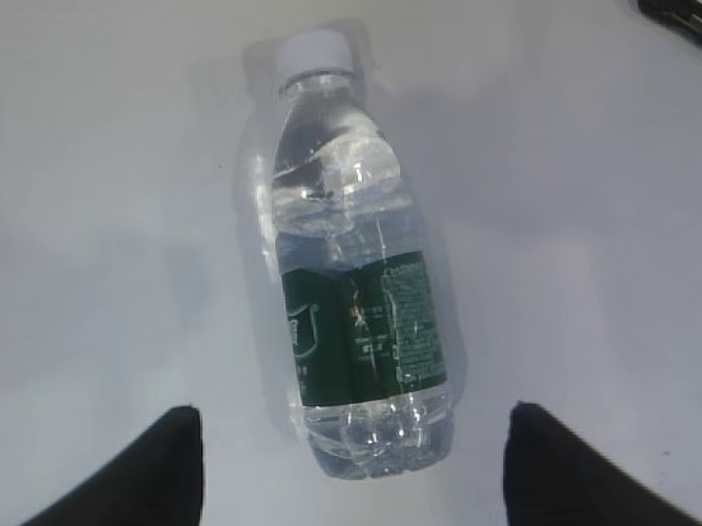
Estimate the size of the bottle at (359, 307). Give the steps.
Physical size ≈ 17.6 cm
Edges: (315, 30), (387, 474)
Apparent size = √((387 - 315)² + (474 - 30)²) = 450 px
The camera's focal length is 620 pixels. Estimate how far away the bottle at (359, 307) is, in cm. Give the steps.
Distance from the camera = focal length × physical size / apparent size = 620 × 17.6 / 450 = 24.2 cm
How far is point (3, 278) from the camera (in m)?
0.288
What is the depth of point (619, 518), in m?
0.079
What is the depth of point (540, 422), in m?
0.109
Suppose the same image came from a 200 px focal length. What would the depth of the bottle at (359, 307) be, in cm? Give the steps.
Distance from the camera = focal length × physical size / apparent size = 200 × 17.6 / 450 = 7.8 cm
